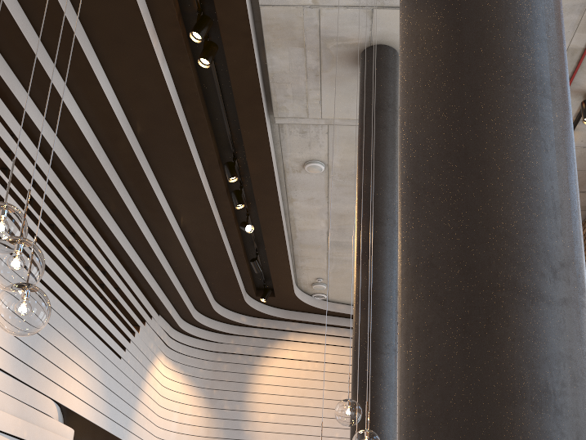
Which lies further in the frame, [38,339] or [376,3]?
[38,339]

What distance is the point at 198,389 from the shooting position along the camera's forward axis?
43.2ft

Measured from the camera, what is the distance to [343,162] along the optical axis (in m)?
9.28

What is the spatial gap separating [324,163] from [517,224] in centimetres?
805

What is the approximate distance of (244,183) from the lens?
32.1 ft

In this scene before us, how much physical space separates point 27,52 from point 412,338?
19.7 feet

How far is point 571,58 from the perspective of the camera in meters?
7.29

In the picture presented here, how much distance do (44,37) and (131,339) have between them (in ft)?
17.1

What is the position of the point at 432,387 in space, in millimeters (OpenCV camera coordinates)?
(251, 299, 1263)

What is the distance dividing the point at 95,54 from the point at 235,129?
81.3 inches

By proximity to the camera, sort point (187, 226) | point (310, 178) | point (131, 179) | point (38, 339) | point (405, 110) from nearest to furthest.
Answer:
point (405, 110), point (38, 339), point (131, 179), point (310, 178), point (187, 226)

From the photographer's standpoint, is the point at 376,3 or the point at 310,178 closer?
the point at 376,3

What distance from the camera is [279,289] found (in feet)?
42.4

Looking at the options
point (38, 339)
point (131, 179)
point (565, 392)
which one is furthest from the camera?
point (131, 179)

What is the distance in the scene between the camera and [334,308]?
1387 centimetres

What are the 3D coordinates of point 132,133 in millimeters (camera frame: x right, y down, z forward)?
(-1770, -940, 8188)

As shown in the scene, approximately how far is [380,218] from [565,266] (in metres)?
4.94

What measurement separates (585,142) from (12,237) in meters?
7.76

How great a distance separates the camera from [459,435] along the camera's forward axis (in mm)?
1191

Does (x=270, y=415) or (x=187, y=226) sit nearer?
(x=187, y=226)

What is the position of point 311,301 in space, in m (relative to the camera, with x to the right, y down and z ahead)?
(0.36, 1.55, 13.64)

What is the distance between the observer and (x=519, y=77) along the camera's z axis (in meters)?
1.48

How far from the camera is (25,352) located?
7032 millimetres
